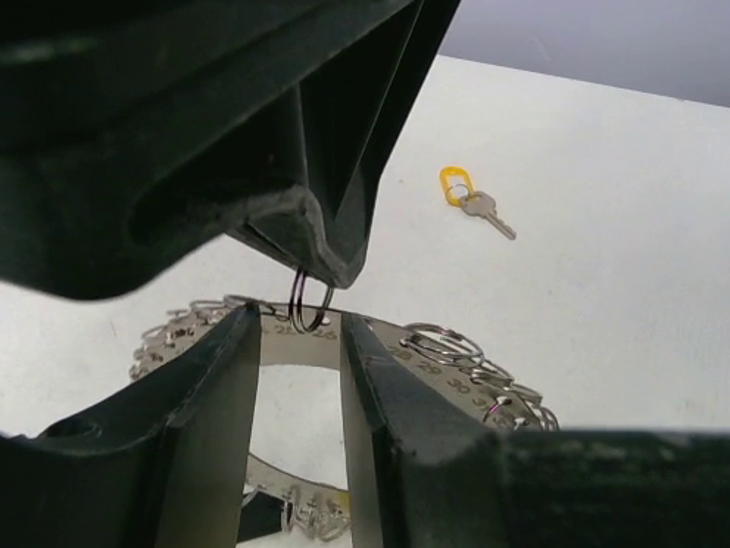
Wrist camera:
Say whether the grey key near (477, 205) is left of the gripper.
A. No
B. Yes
A
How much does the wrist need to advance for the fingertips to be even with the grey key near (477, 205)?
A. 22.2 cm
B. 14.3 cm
A
